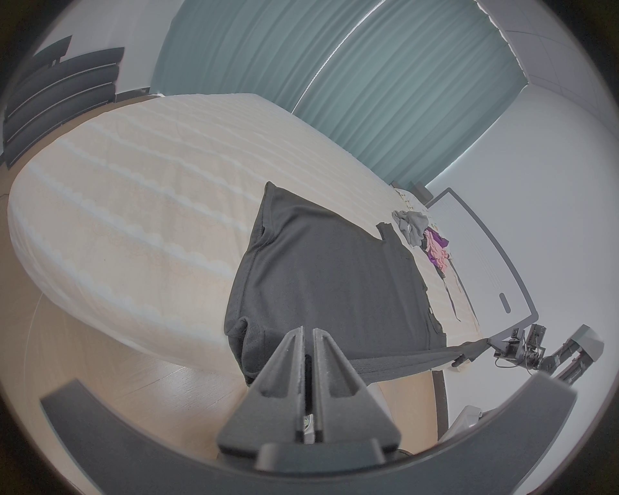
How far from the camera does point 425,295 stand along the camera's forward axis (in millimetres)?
495

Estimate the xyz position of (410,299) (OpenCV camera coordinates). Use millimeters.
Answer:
(277, 142, 405)

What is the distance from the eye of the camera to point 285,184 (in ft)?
1.24

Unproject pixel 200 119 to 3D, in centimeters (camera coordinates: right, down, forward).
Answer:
(-30.9, -36.5, 34.8)

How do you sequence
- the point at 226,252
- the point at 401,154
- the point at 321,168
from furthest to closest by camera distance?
the point at 401,154 → the point at 321,168 → the point at 226,252

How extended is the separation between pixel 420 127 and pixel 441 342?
1906 mm

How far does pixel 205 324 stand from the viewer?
148mm

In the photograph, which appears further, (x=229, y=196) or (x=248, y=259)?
(x=229, y=196)

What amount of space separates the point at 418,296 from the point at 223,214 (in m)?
0.55

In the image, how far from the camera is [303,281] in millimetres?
244

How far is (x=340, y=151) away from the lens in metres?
1.07

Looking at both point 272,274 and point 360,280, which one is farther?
point 360,280

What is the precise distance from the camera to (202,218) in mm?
209

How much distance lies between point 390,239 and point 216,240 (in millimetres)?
527

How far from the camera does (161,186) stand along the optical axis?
7.42 inches

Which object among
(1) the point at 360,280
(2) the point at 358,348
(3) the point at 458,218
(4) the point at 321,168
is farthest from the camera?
(3) the point at 458,218

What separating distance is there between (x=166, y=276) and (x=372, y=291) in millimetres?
342

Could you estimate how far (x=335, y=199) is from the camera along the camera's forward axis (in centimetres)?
49.0

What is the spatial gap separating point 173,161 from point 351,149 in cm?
171.0

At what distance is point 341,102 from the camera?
3.989ft

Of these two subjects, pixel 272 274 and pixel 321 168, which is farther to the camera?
pixel 321 168

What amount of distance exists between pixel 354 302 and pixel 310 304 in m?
0.10

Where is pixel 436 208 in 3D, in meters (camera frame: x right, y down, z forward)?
(1.358, -0.420, 1.499)
